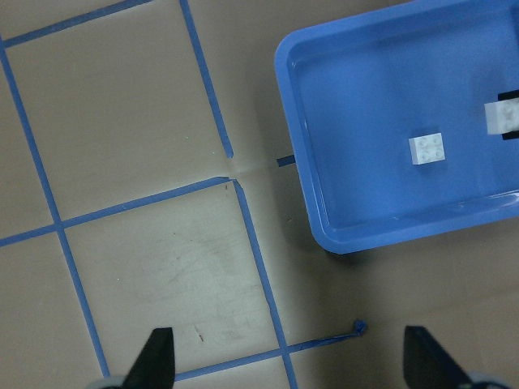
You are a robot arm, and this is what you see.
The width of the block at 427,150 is 3.6 cm.
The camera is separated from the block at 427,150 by 44.4 cm.
